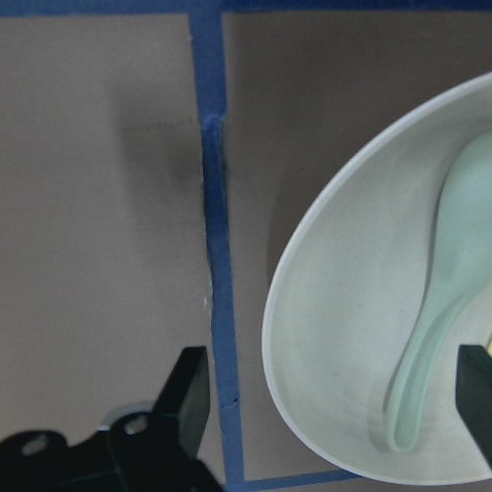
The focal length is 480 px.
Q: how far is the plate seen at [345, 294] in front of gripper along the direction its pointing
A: 4.7 cm in the pointing direction.
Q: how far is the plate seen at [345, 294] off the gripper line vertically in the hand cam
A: Roughly 0.8 cm up.
